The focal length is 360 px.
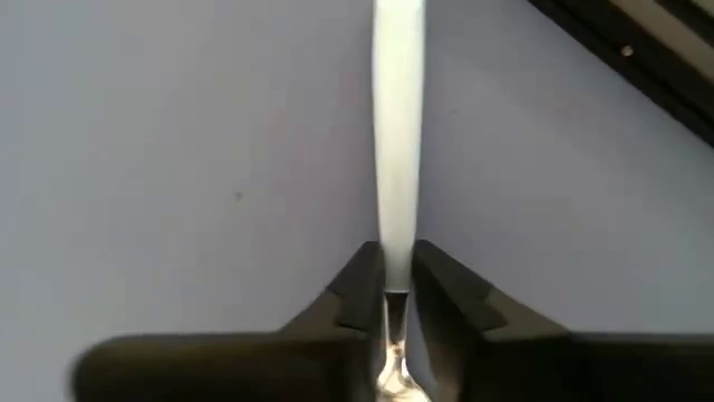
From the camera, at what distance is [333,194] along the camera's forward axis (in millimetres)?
107

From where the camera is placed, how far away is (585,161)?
10.5 cm

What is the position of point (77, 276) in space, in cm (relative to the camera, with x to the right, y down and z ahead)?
(-8.4, 2.3, 10.9)

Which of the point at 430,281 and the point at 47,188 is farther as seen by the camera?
the point at 47,188

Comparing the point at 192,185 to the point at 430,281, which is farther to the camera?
the point at 192,185

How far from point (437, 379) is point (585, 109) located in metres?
0.085

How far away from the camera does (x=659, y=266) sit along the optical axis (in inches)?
4.05

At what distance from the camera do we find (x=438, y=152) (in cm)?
10.6

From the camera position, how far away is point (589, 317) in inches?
4.06

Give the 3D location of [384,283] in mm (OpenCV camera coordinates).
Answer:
(8, 23, 99)

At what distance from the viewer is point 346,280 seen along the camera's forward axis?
0.079 metres

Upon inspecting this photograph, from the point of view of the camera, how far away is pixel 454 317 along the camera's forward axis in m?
0.069

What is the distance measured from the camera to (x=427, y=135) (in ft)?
0.350

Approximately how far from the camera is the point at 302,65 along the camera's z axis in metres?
0.109

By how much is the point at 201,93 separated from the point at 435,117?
0.070 metres

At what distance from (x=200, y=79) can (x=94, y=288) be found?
0.232 feet

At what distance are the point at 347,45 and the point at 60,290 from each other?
114 millimetres

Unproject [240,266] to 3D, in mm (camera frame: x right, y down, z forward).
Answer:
(-34, 20, 108)

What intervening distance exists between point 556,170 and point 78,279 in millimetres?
145
